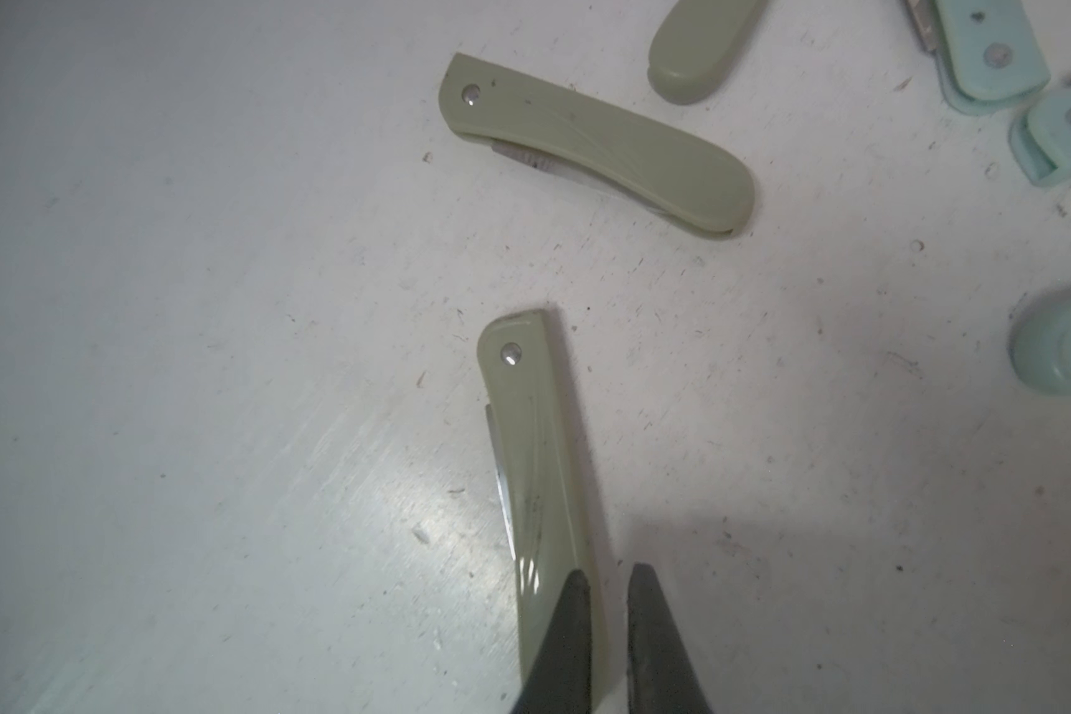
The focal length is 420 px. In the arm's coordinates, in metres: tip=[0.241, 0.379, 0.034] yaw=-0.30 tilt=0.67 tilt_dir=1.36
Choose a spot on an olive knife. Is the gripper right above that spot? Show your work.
Olive knife: pixel (532, 460)
Spot straight below the gripper: (589, 575)
Offset right in the image ≈ -0.015 m
Offset up in the image ≈ 0.027 m
Image right, in the arm's axes = (cos(yaw), sin(yaw)) = (cos(-0.30), sin(-0.30)) = (0.955, -0.296)
Image up, in the arm's axes = (-sin(yaw), cos(yaw)) = (0.296, 0.955)
Move = offset right · image right + offset up · image up = -0.015 · (0.955, -0.296) + 0.027 · (0.296, 0.955) = (-0.006, 0.030) m
Target = tip + move = (0.241, 0.379) + (-0.006, 0.030) = (0.235, 0.409) m
Distance to move = √((-0.006)² + 0.030²) = 0.031 m
Lined up (within 0.02 m)? 0.031 ≥ 0.02, so no
